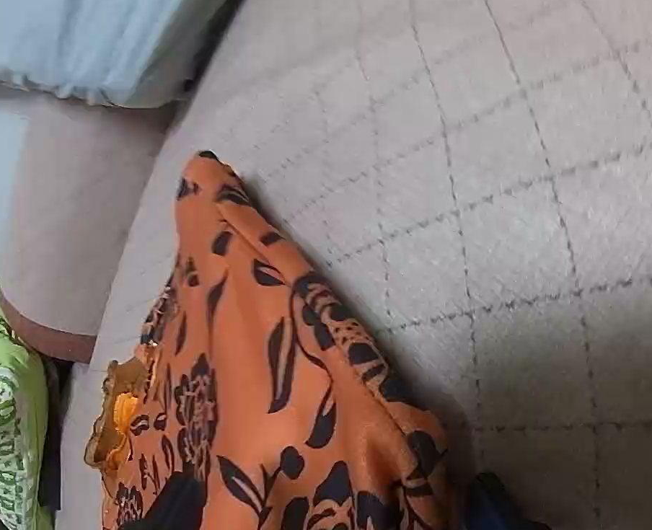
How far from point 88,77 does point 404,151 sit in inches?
15.59

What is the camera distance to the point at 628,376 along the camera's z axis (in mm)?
87

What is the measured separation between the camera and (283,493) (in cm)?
12.4

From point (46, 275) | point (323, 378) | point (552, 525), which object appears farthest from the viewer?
point (46, 275)

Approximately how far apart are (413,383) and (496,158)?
0.079 m

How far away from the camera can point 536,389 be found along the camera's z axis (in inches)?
4.20

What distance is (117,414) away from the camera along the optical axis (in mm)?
285

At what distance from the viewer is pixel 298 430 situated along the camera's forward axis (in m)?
0.128

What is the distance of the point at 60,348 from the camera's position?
589mm

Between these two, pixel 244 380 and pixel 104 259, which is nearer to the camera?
pixel 244 380

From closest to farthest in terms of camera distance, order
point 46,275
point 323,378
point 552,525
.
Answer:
point 552,525 < point 323,378 < point 46,275

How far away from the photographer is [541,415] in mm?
103

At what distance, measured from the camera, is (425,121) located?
0.165 meters

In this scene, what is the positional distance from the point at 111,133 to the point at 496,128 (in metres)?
0.487

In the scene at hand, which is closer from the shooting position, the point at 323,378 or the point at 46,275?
the point at 323,378

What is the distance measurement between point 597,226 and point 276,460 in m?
0.118

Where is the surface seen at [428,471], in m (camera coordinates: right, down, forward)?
(0.026, 0.050, 0.098)

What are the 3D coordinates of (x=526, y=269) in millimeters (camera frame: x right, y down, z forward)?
(57, 0, 118)

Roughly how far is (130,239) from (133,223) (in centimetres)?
2.3

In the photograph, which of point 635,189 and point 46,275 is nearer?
point 635,189

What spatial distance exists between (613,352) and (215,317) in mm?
148

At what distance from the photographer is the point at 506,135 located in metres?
0.132

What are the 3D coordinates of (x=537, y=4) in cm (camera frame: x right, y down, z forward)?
(7.6, -10.0, 12.9)
